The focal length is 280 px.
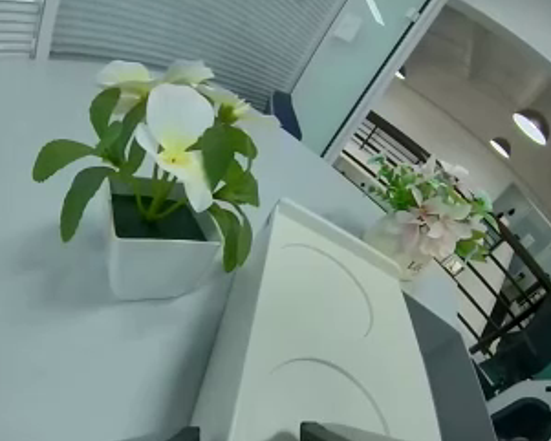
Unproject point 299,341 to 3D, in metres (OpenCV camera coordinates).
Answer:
(0.013, 0.061, 0.131)

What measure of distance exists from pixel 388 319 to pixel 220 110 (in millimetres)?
183

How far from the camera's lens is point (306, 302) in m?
0.16

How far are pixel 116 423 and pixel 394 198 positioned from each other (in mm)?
425

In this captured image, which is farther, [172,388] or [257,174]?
[257,174]

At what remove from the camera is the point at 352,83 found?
1886 mm

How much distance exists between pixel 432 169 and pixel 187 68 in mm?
361

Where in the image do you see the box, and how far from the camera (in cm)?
(306,352), 12.7 cm

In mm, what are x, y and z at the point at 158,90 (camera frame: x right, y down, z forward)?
(-48, -57, 112)

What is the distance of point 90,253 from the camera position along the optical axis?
0.19 m

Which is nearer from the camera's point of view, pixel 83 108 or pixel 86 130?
pixel 86 130

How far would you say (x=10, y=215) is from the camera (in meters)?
0.17

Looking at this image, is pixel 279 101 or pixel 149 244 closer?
pixel 149 244

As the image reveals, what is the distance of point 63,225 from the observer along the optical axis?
110 millimetres

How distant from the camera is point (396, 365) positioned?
0.511 ft

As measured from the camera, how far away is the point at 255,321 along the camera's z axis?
12.5 cm

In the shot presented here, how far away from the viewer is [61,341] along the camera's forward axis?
0.13m

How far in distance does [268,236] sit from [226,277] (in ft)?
0.24
